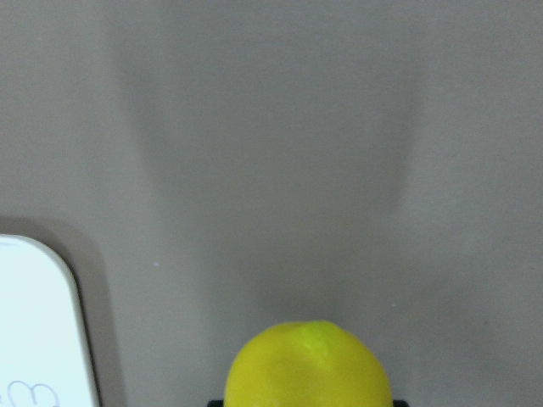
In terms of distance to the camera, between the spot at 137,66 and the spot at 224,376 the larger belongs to the spot at 224,376.
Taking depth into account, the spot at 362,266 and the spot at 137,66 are 157 millimeters apart.
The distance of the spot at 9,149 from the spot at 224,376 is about 189 millimeters.
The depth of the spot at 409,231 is 201 millimeters.
